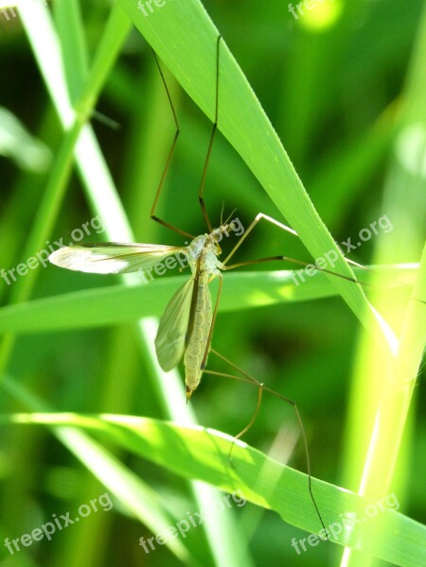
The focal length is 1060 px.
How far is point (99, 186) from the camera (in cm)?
14.0
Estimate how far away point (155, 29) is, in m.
0.095
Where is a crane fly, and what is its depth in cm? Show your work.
Position in the image: (193, 293)
Edges: (155, 55), (326, 535)
Apparent size = √((326 − 155)² + (535 − 55)²) = 510 px
Real size ≈ 6.3 cm
Depth = focal length × real size ÷ apparent size = 1060 × 6.3 ÷ 510 = 13.1 cm
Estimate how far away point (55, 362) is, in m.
0.180
